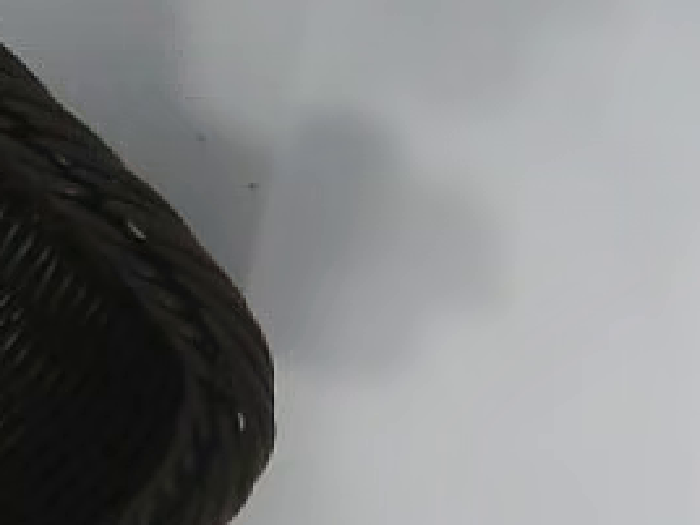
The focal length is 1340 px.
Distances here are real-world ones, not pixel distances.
[request] If I drew a straight line from the point at (x=11, y=205) to the point at (x=602, y=267), how long would it be?
[reply] It's about 6.3 inches.
[request] Can you tell how far the point at (x=40, y=366) is from the camera?
[reply] Depth: 14.1 inches.
[request] I'd like to know the distance between the point at (x=437, y=71) and the point at (x=257, y=262).
[reply] About 2.7 inches.
[request] How far off is the point at (x=11, y=205) from whoever took this picture?
[reply] About 14.5 inches from the camera.
[request] What's the camera depth reading for the point at (x=257, y=262)?
[reply] Around 14.1 inches.
